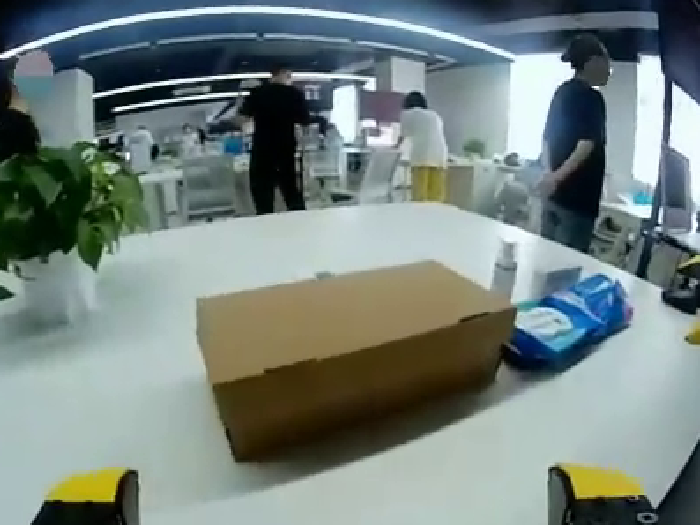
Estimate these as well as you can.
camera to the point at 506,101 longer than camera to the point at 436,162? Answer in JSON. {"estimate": true}
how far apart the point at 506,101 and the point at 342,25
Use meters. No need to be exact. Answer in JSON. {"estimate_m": 2.7}
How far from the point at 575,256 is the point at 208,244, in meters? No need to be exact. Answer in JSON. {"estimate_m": 0.9}
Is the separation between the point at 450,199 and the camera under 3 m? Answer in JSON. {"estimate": false}
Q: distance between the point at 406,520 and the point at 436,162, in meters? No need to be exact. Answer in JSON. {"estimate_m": 3.3}
